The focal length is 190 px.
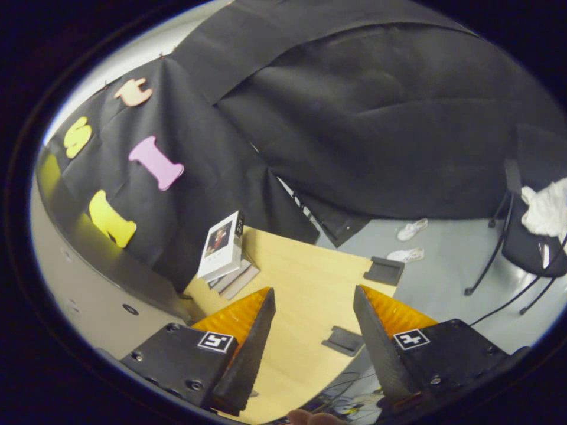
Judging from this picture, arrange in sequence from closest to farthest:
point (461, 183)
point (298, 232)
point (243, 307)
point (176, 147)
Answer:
point (243, 307)
point (461, 183)
point (176, 147)
point (298, 232)

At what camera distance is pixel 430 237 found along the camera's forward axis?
833 mm

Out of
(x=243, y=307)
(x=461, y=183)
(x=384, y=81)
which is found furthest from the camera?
(x=461, y=183)

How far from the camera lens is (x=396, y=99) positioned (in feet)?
1.51

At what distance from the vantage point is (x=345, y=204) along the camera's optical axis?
99.7cm

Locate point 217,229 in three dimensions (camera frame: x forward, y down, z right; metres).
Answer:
(0.631, 0.064, -0.229)

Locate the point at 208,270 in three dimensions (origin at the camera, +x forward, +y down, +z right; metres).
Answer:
(0.483, 0.180, -0.216)

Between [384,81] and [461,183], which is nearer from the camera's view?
[384,81]

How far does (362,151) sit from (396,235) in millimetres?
636

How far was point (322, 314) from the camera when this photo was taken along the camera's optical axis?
31.0 centimetres

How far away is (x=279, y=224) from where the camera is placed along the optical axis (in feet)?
3.55

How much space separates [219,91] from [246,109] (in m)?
0.20

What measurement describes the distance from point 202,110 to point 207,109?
23mm

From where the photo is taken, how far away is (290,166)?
3.039 ft

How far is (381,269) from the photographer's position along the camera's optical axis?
0.29 m

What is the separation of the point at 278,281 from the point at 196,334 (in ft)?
1.31

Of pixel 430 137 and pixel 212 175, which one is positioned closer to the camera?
pixel 430 137

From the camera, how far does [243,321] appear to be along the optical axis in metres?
0.09

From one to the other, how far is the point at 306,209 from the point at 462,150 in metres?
0.98

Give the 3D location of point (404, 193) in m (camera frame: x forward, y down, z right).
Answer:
(0.776, -0.106, 0.571)

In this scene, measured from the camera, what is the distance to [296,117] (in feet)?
2.33

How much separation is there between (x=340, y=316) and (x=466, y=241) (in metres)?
0.95

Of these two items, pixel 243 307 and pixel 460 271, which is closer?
pixel 243 307
